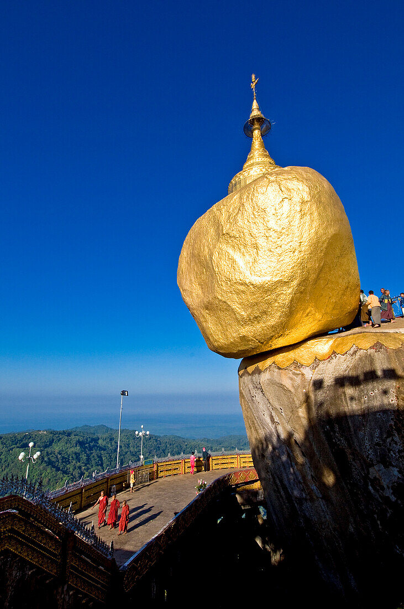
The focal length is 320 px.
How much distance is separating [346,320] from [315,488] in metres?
3.56

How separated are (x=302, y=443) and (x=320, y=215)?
455cm

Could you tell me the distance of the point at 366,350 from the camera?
5.33 metres

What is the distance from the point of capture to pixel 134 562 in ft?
20.6

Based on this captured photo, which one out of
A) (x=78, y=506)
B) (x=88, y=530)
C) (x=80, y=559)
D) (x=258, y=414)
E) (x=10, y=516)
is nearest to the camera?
(x=10, y=516)

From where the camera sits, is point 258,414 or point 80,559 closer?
point 80,559

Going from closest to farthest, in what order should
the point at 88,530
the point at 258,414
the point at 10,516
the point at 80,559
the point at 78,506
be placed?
the point at 10,516 → the point at 80,559 → the point at 88,530 → the point at 258,414 → the point at 78,506

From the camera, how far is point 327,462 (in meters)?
5.91

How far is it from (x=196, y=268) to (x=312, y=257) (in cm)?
268

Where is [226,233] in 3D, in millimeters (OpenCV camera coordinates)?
(541, -1532, 6906)

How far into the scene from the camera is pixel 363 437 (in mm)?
5164

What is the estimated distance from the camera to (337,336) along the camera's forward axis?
6.36m

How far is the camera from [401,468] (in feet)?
15.7

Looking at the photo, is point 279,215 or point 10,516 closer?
point 10,516

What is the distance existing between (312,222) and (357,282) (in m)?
1.90

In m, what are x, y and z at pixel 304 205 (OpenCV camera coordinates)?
(2.03, -1.96, 6.31)

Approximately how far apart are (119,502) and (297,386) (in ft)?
33.7

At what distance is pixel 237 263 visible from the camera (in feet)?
21.9

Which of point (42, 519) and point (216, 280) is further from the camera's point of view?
point (216, 280)

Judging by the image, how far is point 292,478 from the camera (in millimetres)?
6797

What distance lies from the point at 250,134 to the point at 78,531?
42.5 feet

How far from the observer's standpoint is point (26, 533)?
14.0ft

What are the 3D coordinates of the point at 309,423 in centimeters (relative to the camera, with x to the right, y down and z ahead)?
(207, 229, 612)
